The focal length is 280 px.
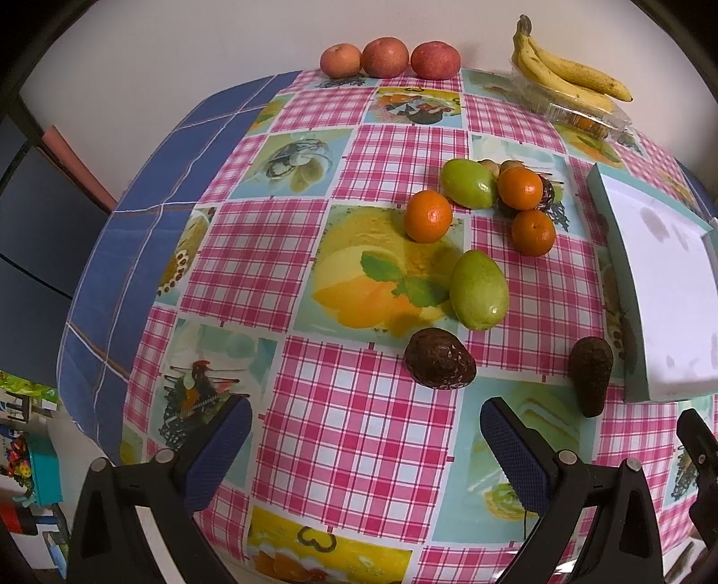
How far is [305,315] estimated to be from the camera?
7.83 inches

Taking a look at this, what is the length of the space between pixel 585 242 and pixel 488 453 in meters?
0.201

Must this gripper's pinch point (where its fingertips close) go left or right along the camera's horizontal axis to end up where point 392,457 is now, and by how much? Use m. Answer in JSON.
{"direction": "right", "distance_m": 0.019}

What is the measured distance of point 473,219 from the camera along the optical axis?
20.8cm

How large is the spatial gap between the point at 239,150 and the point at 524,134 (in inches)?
14.18

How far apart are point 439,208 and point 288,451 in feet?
0.645

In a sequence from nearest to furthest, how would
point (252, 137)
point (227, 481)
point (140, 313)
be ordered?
point (227, 481)
point (140, 313)
point (252, 137)

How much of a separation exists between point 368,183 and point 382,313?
12.9cm

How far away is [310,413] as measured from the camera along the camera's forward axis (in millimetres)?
174

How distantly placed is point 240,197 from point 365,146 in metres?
0.143

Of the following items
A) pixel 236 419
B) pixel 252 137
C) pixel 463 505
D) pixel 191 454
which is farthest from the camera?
pixel 252 137

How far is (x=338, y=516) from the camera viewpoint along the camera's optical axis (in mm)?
146

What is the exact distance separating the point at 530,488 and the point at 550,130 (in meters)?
0.387

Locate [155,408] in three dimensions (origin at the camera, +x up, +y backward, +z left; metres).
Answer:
(-0.084, -0.189, 0.190)

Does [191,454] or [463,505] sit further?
[463,505]

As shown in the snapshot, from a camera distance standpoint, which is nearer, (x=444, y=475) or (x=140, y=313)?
(x=444, y=475)

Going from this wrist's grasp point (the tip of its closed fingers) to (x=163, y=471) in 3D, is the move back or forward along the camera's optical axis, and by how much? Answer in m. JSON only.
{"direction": "back", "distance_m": 0.077}

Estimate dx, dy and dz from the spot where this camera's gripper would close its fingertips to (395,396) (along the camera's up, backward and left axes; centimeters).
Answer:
(-1.7, -4.1, -2.1)

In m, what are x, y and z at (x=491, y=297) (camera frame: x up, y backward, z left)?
(0.011, -0.151, -0.076)

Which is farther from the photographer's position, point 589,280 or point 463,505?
point 589,280

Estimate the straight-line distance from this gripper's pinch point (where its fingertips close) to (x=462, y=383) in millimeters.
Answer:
63

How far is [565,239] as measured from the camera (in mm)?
189

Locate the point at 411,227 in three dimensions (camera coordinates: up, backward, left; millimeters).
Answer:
(63, -186, -34)

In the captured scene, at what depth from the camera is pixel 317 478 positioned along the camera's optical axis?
15.7 centimetres

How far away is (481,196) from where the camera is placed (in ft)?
0.609

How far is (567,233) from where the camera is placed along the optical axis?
19.1 centimetres

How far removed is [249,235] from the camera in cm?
23.4
